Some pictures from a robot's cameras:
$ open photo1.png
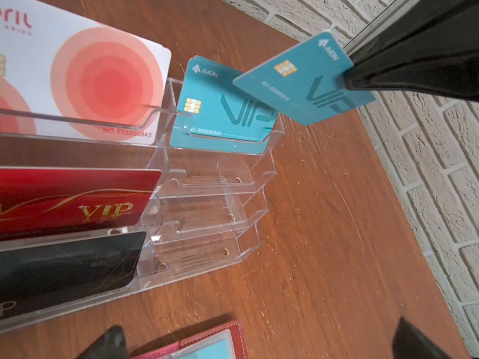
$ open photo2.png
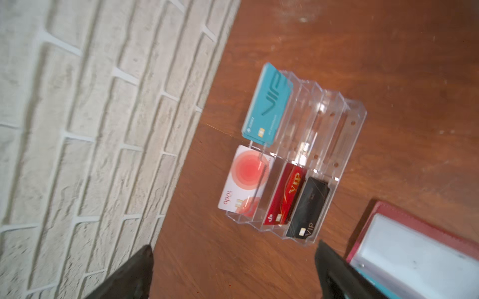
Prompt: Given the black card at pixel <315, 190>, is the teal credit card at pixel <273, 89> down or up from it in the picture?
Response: up

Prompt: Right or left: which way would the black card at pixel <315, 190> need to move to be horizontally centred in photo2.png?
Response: left

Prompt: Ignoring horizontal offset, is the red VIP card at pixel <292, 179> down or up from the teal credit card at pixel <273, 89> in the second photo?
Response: down

